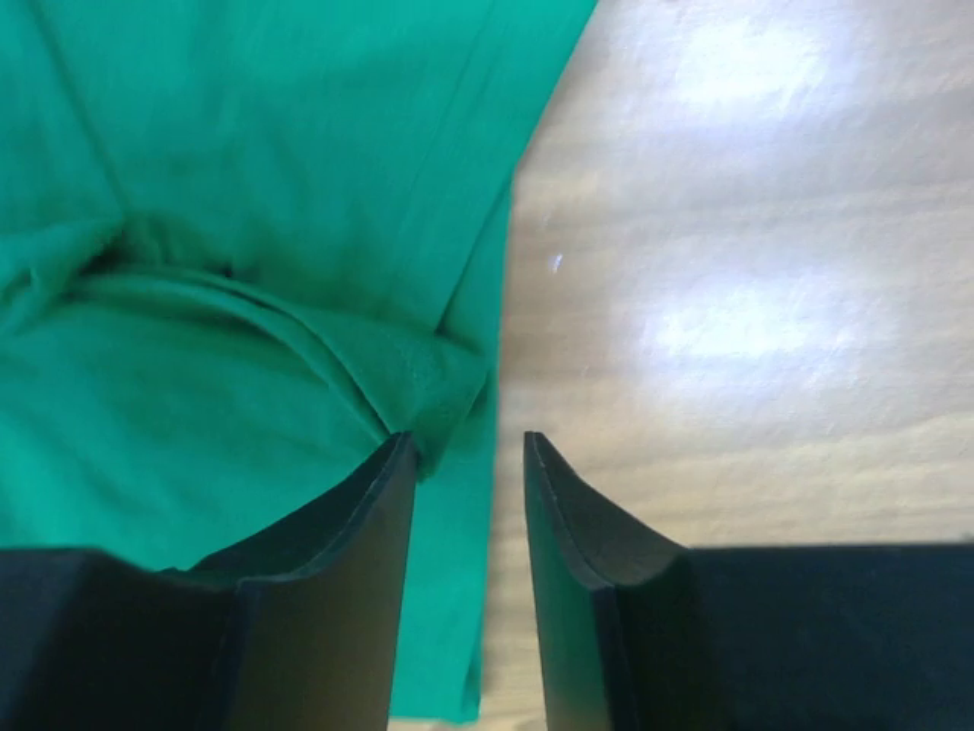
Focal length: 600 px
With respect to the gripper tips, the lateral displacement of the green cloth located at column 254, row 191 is 5.7 centimetres left.
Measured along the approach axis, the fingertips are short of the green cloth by 5.9 centimetres.
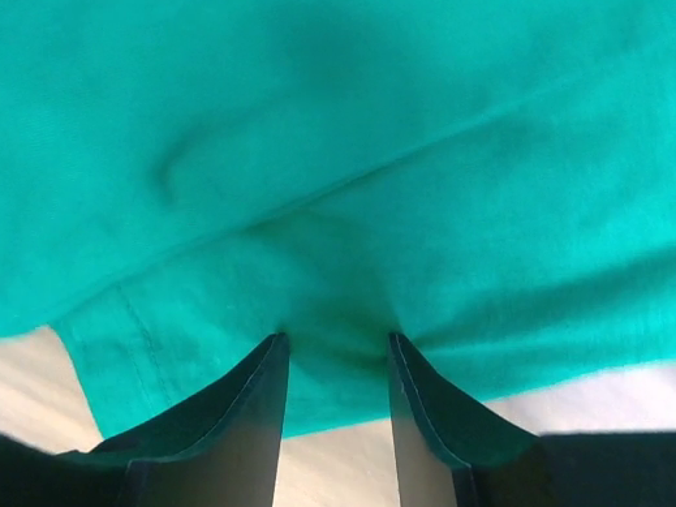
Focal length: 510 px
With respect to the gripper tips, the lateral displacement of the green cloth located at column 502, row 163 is 3.9 centimetres right.
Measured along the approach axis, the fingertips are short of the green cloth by 1.3 centimetres.
